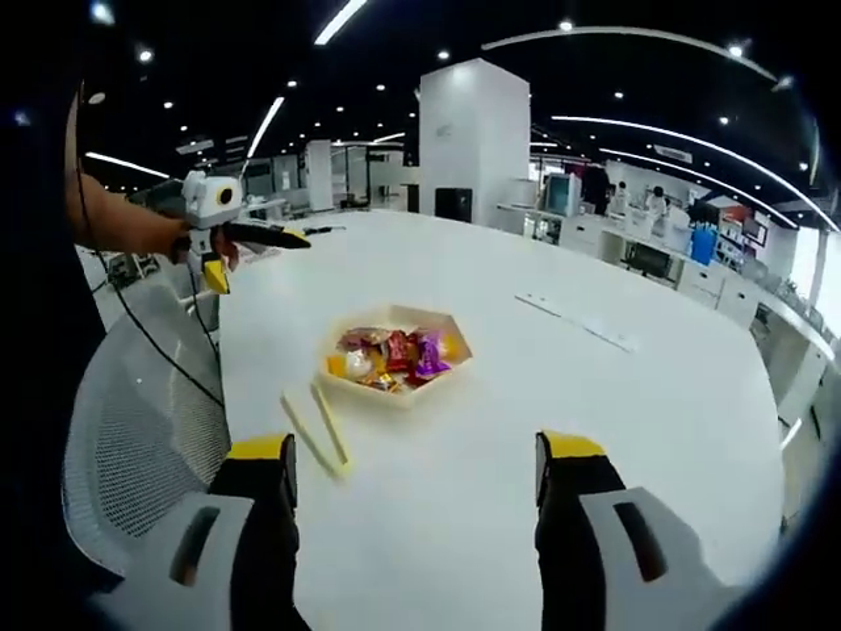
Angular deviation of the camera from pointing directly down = 61 deg
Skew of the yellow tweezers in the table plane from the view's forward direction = 40 deg
